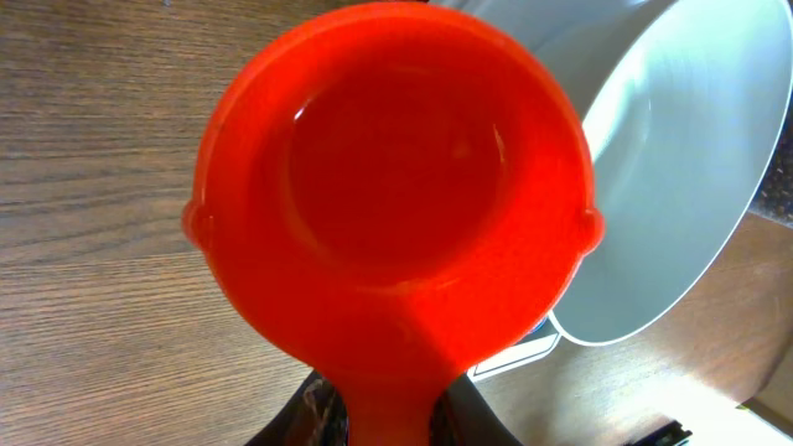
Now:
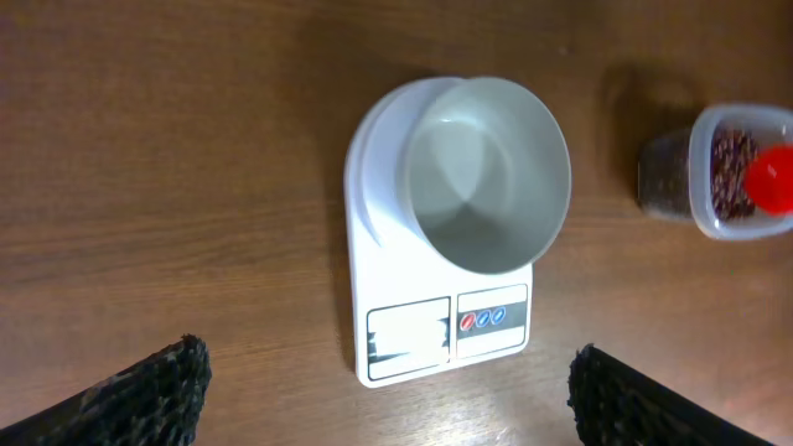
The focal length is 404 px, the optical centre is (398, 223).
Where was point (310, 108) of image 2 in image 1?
out of view
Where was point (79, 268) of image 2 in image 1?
out of view
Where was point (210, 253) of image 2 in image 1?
[96, 234]
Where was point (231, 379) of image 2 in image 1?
[147, 423]
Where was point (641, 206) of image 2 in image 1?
hidden
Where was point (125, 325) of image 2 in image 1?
out of view
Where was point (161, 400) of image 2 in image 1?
on the gripper
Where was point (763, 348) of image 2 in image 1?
[735, 326]
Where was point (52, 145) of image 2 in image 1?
out of view
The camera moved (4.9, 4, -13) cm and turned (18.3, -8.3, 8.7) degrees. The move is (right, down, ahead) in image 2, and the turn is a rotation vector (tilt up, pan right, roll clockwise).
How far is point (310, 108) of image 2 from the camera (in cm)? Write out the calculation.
Match in image 1: out of view, so can't triangulate
Depth by eye ≈ 28.6 cm
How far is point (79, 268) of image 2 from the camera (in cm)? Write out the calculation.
Match in image 1: out of view, so can't triangulate
Depth by eye ≈ 23.7 cm
